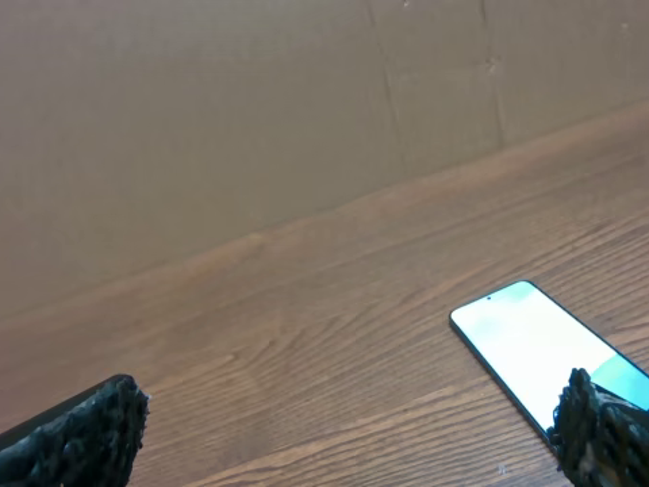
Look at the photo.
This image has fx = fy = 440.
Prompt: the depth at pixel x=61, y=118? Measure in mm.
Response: Pixel x=61, y=118 sits about 554 millimetres away.

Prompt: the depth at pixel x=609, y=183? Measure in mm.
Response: Pixel x=609, y=183 sits about 454 millimetres away.

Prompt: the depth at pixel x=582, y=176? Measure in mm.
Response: Pixel x=582, y=176 sits about 483 millimetres away.

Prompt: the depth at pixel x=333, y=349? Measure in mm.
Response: Pixel x=333, y=349 sits about 373 millimetres away.

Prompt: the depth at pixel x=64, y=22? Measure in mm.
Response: Pixel x=64, y=22 sits about 514 millimetres away.

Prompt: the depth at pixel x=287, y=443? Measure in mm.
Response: Pixel x=287, y=443 sits about 306 millimetres away.

